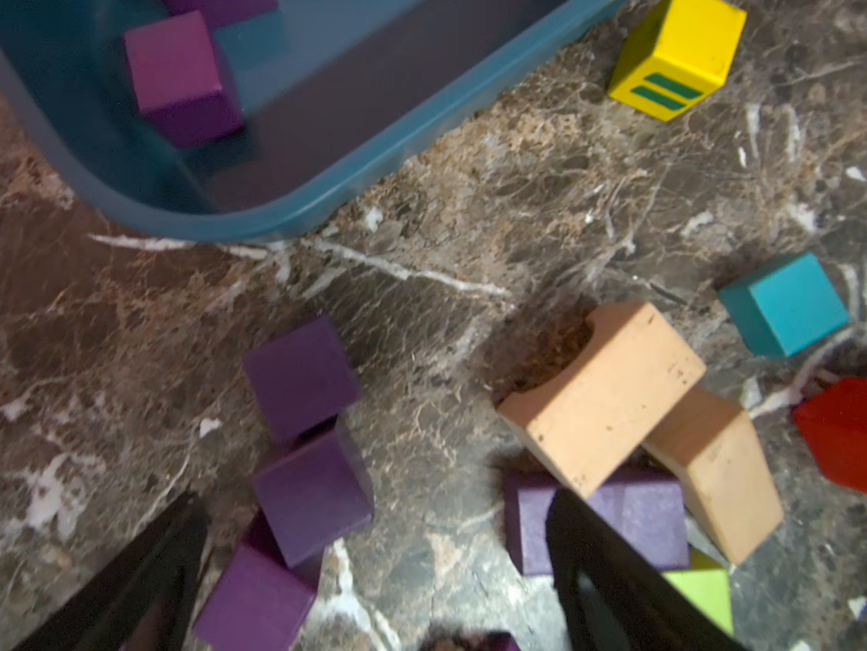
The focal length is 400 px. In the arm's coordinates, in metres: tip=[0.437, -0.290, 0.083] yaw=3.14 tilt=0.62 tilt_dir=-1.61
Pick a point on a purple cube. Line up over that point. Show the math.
Purple cube: pixel (298, 372)
Where the gripper would land: (370, 446)
Gap right in the image ≈ -0.024 m
Gap up in the image ≈ 0.029 m
Image right, in the arm's axes = (cos(yaw), sin(yaw)) = (cos(3.14), sin(3.14)) = (-1.000, 0.002)
Image up, in the arm's axes = (-sin(yaw), cos(yaw)) = (-0.002, -1.000)
Move = gap right × image right + gap up × image up = -0.024 × (-1.000, 0.002) + 0.029 × (-0.002, -1.000) = (0.024, -0.029) m
New position = tip + move = (0.437, -0.290) + (0.024, -0.029) = (0.461, -0.319) m
Length of the move = √(0.024² + (-0.029)²) = 0.038 m
Lined up before the move (within 0.02 m)? 0.038 ≥ 0.02, so no
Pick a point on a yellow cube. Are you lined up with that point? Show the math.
Yellow cube: pixel (675, 62)
Where the gripper would land: (370, 446)
Gap right in the image ≈ 0.111 m
Gap up in the image ≈ 0.131 m
Image right, in the arm's axes = (cos(yaw), sin(yaw)) = (cos(3.14), sin(3.14)) = (-1.000, 0.002)
Image up, in the arm's axes = (-sin(yaw), cos(yaw)) = (-0.002, -1.000)
Move = gap right × image right + gap up × image up = 0.111 × (-1.000, 0.002) + 0.131 × (-0.002, -1.000) = (-0.111, -0.131) m
New position = tip + move = (0.437, -0.290) + (-0.111, -0.131) = (0.326, -0.421) m
Length of the move = √((-0.111)² + (-0.131)²) = 0.172 m
Lined up (within 0.02 m)? 0.172 ≥ 0.02, so no
